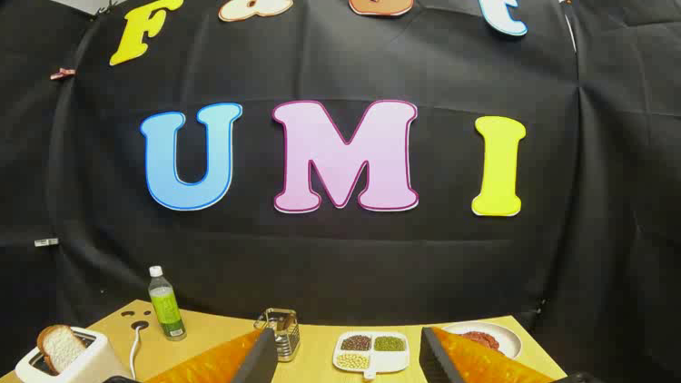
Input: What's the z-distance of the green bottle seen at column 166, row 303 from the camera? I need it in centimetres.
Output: Estimated at 56.6 centimetres.
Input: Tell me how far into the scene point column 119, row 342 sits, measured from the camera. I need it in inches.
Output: 19.7 inches or so.
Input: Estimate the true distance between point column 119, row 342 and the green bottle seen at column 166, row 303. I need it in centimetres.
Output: Looks like 21.9 centimetres.
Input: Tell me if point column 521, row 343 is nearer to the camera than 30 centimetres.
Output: no
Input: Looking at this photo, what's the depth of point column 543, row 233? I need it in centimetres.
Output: The camera is 74.0 centimetres from point column 543, row 233.
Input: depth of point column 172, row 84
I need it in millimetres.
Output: That's 753 millimetres.
